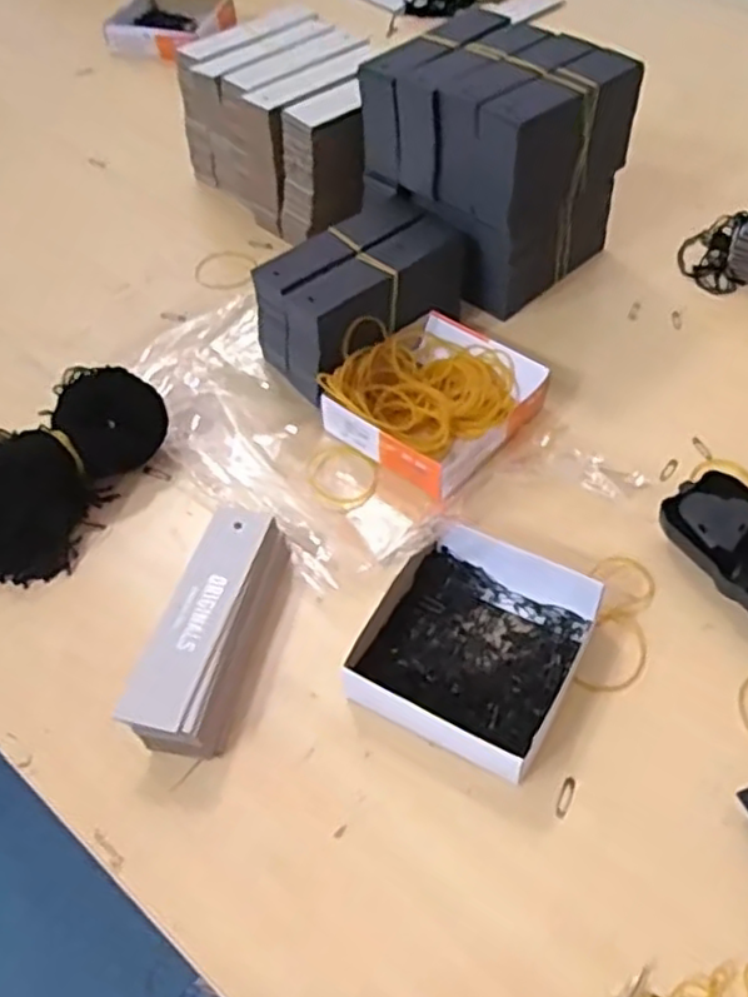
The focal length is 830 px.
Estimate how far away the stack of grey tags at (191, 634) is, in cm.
41.7
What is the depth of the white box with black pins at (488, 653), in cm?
42.0
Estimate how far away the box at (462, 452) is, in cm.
52.0
